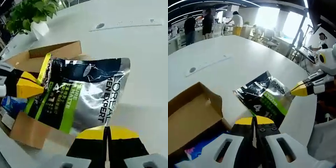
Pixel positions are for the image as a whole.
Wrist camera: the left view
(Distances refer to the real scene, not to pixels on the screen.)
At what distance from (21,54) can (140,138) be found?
0.529 metres

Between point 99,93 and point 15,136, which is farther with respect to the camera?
point 15,136

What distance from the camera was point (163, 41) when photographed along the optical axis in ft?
0.851

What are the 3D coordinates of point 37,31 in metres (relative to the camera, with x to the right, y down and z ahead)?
(-0.310, -0.323, 0.681)

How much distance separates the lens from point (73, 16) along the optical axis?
72.9 cm

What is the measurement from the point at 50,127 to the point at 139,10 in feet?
1.829

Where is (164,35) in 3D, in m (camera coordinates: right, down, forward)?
(0.231, -0.142, 0.270)

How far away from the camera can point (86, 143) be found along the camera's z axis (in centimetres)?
8.0

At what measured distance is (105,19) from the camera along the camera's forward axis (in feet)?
1.571

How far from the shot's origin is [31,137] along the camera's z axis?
0.720ft

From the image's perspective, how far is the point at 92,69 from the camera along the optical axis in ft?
0.608

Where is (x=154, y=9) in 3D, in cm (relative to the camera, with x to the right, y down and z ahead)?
(29.3, -32.7, 38.2)

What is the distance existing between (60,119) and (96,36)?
343mm

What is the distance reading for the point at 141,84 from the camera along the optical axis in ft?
0.737

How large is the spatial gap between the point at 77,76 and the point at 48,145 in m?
0.178

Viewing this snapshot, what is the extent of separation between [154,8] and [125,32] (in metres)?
0.231

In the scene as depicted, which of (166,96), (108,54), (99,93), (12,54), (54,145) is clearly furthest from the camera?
(12,54)

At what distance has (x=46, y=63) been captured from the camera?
20.9 cm

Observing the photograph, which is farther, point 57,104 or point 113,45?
point 113,45

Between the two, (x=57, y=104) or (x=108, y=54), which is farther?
(x=108, y=54)

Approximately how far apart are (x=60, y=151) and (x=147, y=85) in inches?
8.82

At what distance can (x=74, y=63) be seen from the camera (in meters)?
0.198

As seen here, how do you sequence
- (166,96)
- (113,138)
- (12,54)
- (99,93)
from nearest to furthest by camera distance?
(113,138) → (99,93) → (166,96) → (12,54)
